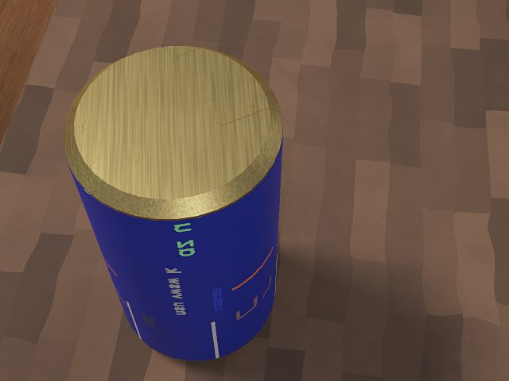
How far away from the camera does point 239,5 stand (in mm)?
416

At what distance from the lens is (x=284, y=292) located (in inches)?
12.51

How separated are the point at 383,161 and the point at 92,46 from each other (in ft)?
0.560

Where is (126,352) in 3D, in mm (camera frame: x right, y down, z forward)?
(-53, 68, 303)

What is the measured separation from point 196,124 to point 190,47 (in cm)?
3.1

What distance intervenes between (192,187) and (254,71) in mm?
49

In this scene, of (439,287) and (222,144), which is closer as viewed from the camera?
(222,144)

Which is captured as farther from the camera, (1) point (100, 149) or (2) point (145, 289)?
(2) point (145, 289)

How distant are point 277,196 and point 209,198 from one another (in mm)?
39

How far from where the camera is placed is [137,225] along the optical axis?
20.6 cm

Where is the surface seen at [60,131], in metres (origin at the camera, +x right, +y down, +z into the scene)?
(-0.098, -0.030, 0.367)

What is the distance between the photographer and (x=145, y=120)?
0.215 meters

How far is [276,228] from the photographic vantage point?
9.97 inches

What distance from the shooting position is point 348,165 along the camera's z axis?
1.164ft

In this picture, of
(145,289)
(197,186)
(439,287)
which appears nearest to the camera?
(197,186)

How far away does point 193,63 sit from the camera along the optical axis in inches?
8.94

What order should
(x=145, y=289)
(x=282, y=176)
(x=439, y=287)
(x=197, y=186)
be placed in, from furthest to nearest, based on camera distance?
(x=282, y=176) > (x=439, y=287) > (x=145, y=289) > (x=197, y=186)

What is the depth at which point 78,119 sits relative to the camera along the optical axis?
0.215 meters

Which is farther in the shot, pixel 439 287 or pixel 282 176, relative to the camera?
pixel 282 176

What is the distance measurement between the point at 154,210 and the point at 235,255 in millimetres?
39

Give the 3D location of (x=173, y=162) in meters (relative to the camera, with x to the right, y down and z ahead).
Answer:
(-0.023, -0.008, 0.207)

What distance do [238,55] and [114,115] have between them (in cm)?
18.9

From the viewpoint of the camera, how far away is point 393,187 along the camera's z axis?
34.7 cm
